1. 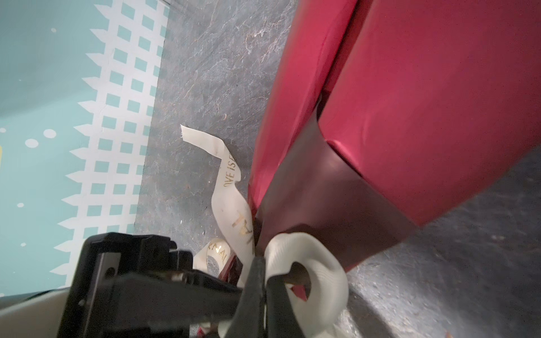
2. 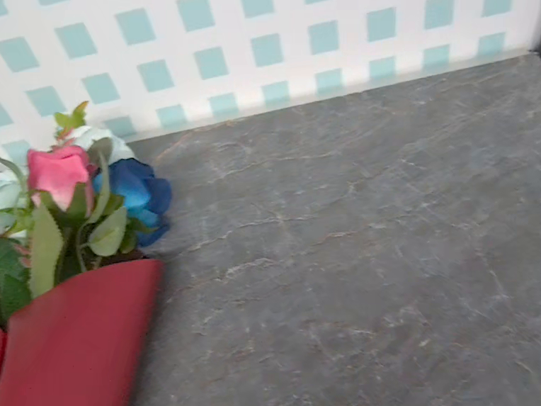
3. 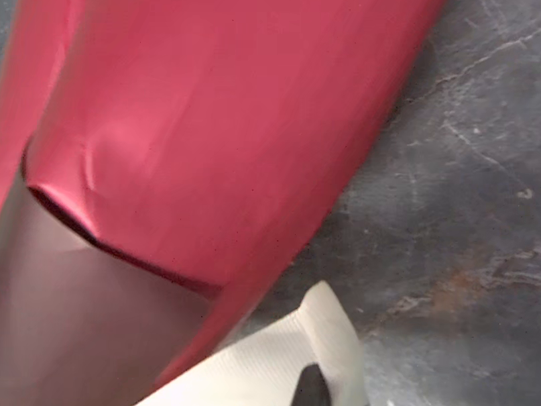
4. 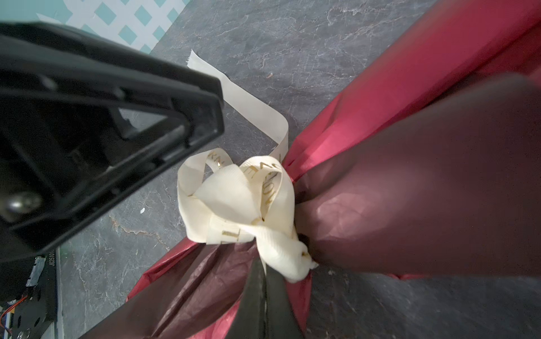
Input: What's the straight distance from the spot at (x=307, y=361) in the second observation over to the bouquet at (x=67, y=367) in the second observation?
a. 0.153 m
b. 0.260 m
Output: a
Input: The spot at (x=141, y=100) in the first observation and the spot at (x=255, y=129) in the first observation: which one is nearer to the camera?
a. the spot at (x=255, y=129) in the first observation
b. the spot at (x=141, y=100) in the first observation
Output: a
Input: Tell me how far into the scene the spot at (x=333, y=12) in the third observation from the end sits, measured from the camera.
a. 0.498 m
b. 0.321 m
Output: a
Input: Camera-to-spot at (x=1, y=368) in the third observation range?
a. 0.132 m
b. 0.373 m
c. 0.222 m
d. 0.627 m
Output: a
